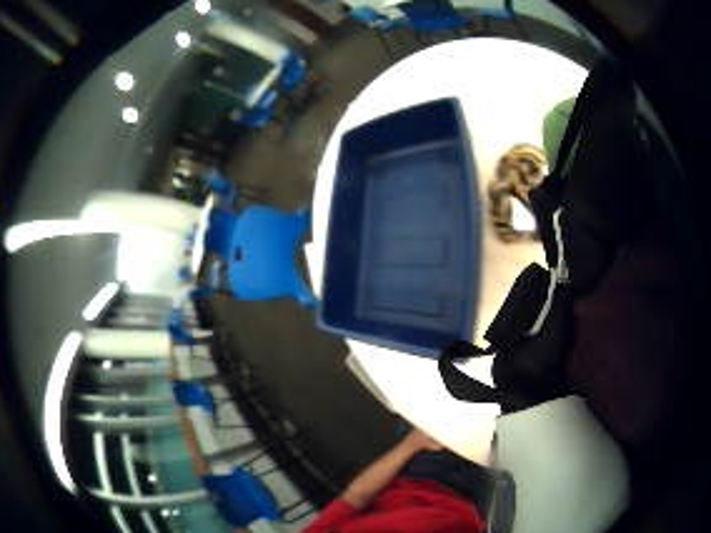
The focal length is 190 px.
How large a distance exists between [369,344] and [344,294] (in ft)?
0.41

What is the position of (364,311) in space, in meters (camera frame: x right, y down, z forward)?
(0.018, 0.086, 0.366)

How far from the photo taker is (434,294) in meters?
0.30

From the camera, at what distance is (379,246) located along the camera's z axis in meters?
0.37

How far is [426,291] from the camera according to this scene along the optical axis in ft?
1.01

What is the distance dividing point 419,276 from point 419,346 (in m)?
0.13

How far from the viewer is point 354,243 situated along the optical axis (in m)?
0.37

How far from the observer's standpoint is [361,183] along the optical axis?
0.39 metres

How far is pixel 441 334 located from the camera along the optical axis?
0.877 ft

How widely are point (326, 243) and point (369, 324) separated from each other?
155mm

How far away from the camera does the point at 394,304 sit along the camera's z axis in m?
0.34

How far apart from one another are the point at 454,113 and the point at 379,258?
29.3 cm

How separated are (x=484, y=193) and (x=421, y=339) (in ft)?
0.82

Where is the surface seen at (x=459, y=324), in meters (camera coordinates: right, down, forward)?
(0.157, 0.085, 0.270)

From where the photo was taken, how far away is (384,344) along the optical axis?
235 millimetres

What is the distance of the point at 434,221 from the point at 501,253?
0.393ft

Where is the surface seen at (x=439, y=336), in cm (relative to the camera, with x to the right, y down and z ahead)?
(12.0, 9.7, 25.6)

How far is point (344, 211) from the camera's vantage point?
13.89 inches
